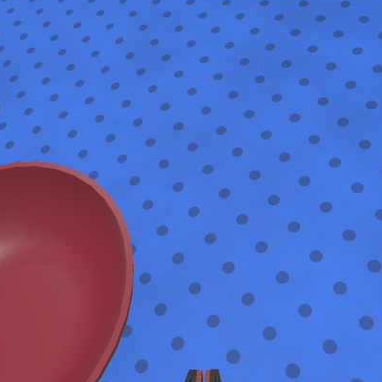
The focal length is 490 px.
**Question:** Now find how far the bowl near (22, 295) is from pixel (190, 131). Answer in cm.
**Answer:** 13.0 cm

**Question:** Please tell me the depth of pixel (229, 326) as seen from the camera. Answer in cm.
**Answer:** 22.8 cm

**Question:** Report the depth value at the bowl near (22, 295). Answer in cm.
**Answer:** 26.4 cm

**Question:** What's the distance to pixel (123, 262) from the camera position, in cm?
**Answer:** 23.2 cm

**Question:** What's the distance from my viewpoint to pixel (122, 311), in cm?
**Answer:** 20.5 cm

**Question:** Camera-to-pixel (366, 55) range, in cm?
**Answer:** 29.0 cm

**Question:** Estimate the camera's range to pixel (190, 131). Answer in cm.
**Answer:** 29.6 cm

**Question:** i need the depth for pixel (76, 336)
Answer in cm.
**Answer:** 24.3 cm

